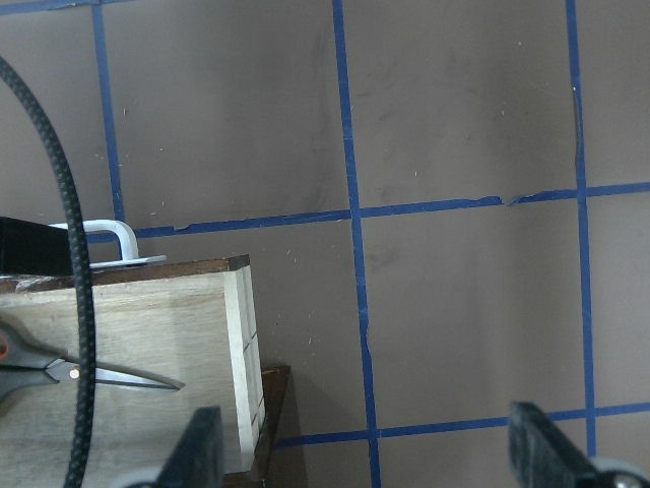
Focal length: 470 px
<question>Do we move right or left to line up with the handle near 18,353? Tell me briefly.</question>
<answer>Left, I think.</answer>
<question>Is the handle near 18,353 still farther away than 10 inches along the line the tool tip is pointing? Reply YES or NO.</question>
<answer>NO</answer>
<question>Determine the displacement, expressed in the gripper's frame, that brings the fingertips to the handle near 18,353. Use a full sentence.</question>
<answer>Move the gripper 8.9 inches left, 1.3 inches down and 6.2 inches forward.</answer>
